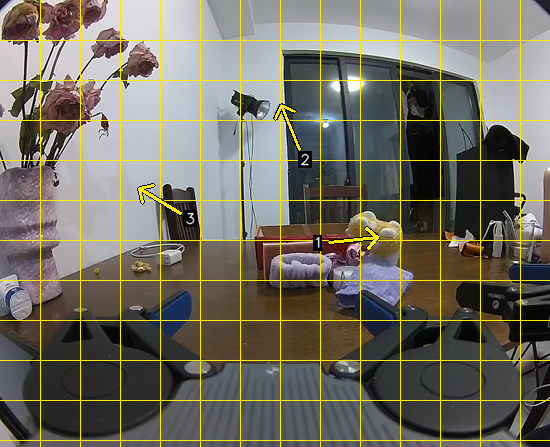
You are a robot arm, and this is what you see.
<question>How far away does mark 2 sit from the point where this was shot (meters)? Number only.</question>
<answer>2.09</answer>
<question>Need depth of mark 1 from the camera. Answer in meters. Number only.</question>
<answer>0.41</answer>
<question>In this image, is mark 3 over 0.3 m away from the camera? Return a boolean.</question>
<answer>True</answer>
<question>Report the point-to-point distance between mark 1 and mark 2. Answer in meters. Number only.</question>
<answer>2.03</answer>
